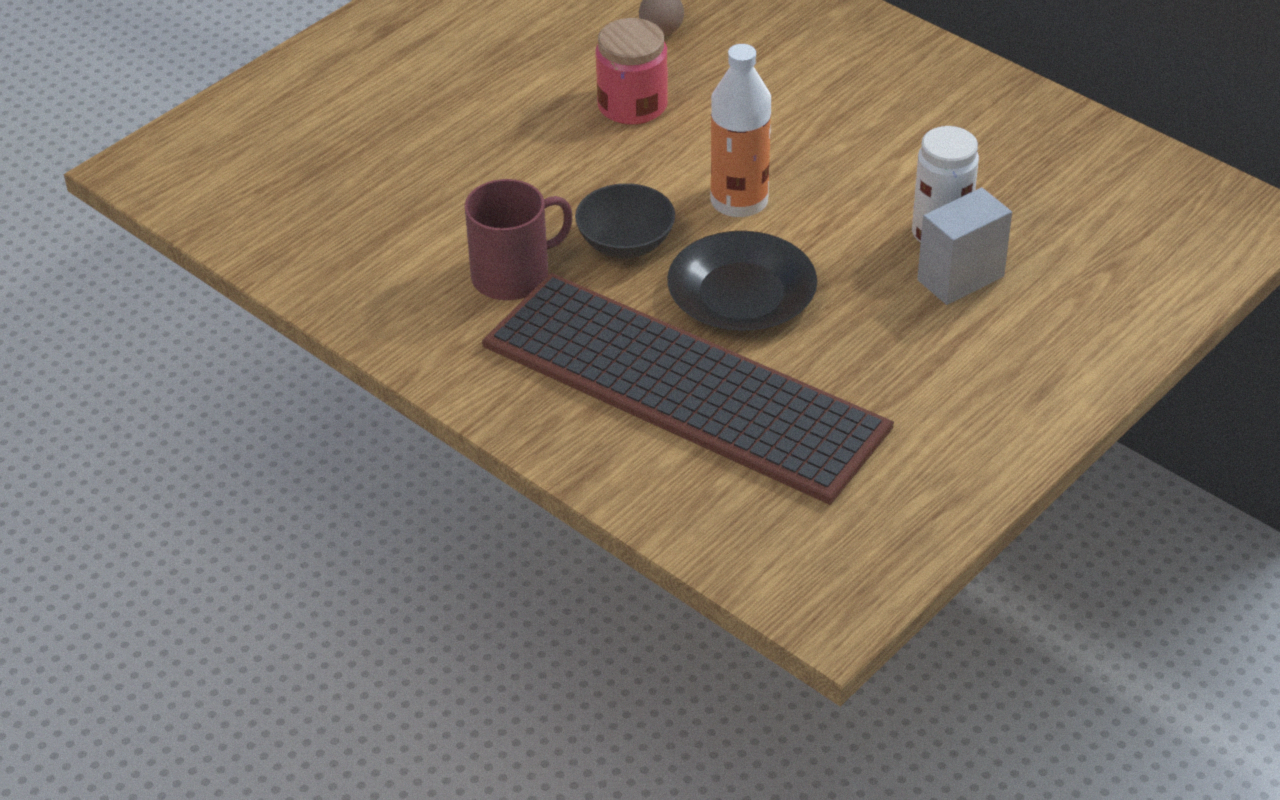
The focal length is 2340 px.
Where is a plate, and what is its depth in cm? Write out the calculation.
Position in the image: (742, 280)
Opposite edges: (667, 280), (816, 280)
Span in the image = 816 - 667 = 149 px
Actual span ≈ 16.4 cm
Distance from the camera = focal length × actual span / span in the image = 2340 × 16.4 / 149 = 257.6 cm
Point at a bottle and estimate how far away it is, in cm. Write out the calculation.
Position in the image: (740, 137)
Opposite edges: (711, 130), (769, 130)
Span in the image = 769 - 711 = 58 px
Actual span ≈ 6.5 cm
Distance from the camera = focal length × actual span / span in the image = 2340 × 6.5 / 58 = 262.2 cm
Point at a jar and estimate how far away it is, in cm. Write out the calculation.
Position in the image: (631, 71)
Opposite edges: (630, 18), (632, 124)
Span in the image = √((632 - 630)² + (124 - 18)²) = 106 px
Actual span ≈ 12.5 cm
Distance from the camera = focal length × actual span / span in the image = 2340 × 12.5 / 106 = 275.9 cm
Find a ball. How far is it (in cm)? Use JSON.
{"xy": [663, 14], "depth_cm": 288.9}
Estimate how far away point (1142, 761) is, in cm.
295.0
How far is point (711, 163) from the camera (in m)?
2.66
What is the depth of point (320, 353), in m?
2.55
